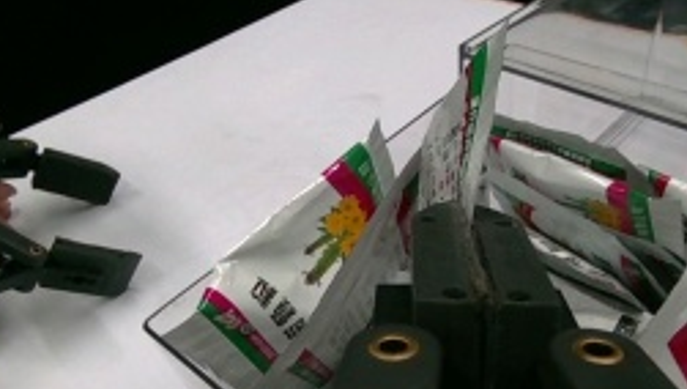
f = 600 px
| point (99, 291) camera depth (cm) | 29.1 |
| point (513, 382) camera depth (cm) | 7.7 |
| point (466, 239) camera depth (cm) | 10.1 |
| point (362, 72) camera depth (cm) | 45.3 |
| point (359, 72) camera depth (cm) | 45.3 |
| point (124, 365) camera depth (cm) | 26.7 |
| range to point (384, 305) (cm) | 9.0 |
